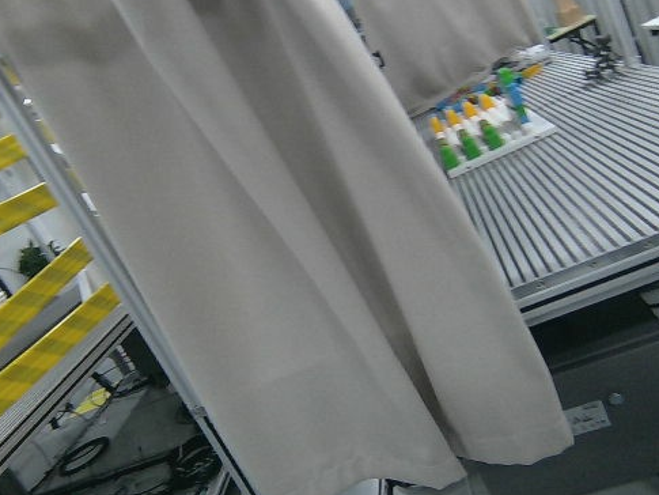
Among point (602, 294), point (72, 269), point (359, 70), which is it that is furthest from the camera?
point (72, 269)

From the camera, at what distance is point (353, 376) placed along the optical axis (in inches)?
39.28

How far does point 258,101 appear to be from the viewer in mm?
897

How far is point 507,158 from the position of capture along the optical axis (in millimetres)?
1616

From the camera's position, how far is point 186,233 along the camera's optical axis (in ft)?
3.248

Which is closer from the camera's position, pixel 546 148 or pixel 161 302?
pixel 161 302

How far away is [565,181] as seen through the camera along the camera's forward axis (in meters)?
1.265

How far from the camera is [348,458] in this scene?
104.6cm

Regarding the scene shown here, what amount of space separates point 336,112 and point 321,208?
0.475ft

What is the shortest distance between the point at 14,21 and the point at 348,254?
577 mm

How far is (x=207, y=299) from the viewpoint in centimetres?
100.7

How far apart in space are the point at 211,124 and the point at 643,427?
39.22 inches

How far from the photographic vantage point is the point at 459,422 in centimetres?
96.5

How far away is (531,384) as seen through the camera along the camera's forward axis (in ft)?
2.961

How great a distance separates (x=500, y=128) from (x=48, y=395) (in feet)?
4.657

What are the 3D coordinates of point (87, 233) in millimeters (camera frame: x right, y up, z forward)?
(-388, 23, 1011)

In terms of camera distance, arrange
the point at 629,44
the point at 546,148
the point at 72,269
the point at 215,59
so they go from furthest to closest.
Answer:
the point at 72,269 > the point at 629,44 > the point at 546,148 > the point at 215,59

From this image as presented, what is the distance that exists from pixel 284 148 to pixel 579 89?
139.7 cm

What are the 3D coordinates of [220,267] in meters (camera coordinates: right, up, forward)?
(-0.173, -0.032, 1.003)

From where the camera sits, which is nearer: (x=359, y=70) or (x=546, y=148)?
(x=359, y=70)

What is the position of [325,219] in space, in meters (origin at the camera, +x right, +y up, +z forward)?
(-0.006, 0.041, 0.933)

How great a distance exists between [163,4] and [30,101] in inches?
10.09

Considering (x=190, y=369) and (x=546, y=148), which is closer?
(x=190, y=369)
